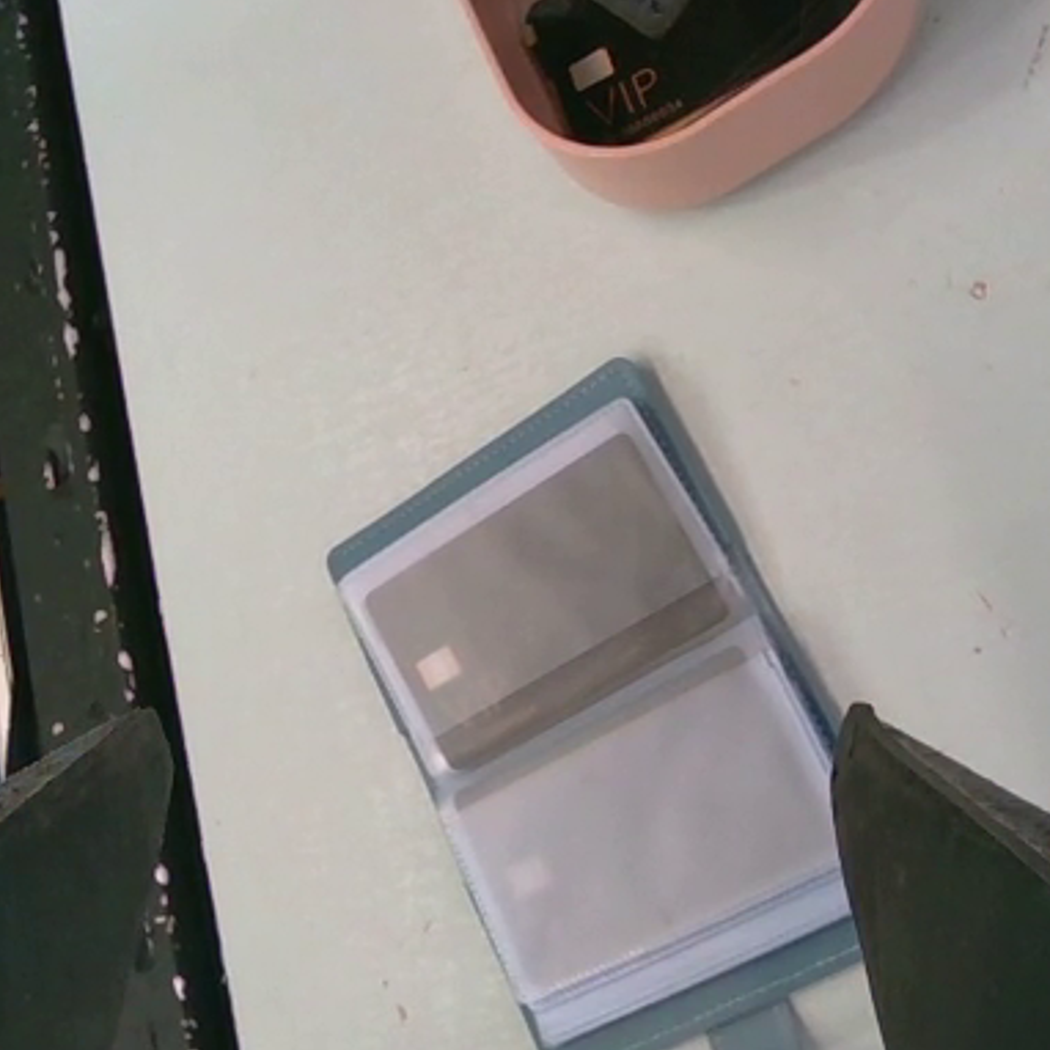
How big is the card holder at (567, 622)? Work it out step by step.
Physical size: about 15.7 cm
Edge pixels: (492, 443), (743, 1014)
Size in pixels = sqrt((743 - 492)^2 + (1014 - 443)^2) = 624 px
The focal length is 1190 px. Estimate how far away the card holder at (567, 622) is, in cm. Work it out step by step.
Depth = focal length * physical size / size in pixels = 1190 * 15.7 / 624 = 29.9 cm
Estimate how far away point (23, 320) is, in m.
0.401
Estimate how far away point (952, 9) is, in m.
0.288
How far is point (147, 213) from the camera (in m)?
0.387
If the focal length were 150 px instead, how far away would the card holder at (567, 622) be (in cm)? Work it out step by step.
Depth = focal length * physical size / size in pixels = 150 * 15.7 / 624 = 3.8 cm
